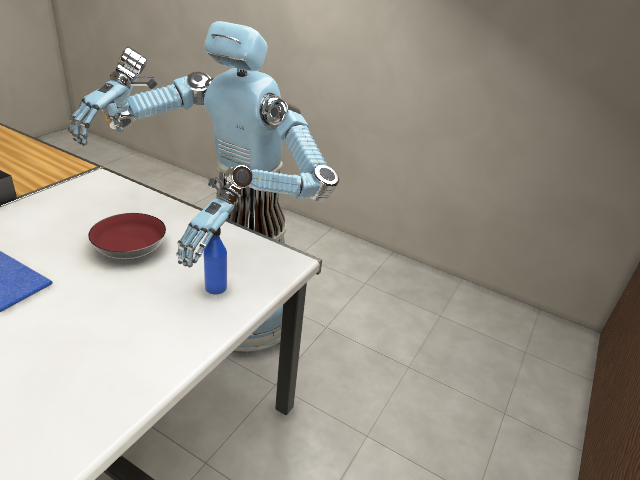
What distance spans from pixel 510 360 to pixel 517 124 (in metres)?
1.160

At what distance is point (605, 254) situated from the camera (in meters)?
2.497

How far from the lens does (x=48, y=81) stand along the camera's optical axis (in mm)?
3960

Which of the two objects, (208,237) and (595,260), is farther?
(595,260)

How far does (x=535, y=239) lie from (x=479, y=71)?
923mm

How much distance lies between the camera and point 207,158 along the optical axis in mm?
3642

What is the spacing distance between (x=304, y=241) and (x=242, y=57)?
165.4 cm

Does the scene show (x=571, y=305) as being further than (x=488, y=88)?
Yes

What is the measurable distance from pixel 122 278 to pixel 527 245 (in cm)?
207.5

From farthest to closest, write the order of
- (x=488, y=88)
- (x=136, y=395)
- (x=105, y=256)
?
(x=488, y=88) > (x=105, y=256) > (x=136, y=395)

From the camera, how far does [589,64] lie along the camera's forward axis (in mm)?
2184

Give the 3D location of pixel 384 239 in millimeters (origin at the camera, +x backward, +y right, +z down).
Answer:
(-3147, 407, -3)

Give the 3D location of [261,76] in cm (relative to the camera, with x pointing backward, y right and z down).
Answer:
(-178.3, -20.9, -58.5)

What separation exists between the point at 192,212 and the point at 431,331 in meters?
1.382

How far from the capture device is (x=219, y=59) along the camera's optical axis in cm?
168.1

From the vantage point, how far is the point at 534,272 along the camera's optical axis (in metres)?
2.730

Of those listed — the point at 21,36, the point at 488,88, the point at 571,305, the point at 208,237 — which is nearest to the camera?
the point at 208,237

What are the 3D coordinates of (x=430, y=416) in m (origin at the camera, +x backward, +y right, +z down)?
(-2.123, 0.471, 0.752)

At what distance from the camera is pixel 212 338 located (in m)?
1.361

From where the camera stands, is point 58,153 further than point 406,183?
No

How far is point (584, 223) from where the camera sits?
248.4 centimetres

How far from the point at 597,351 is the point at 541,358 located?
1.105 feet

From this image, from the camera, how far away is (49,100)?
4024 millimetres
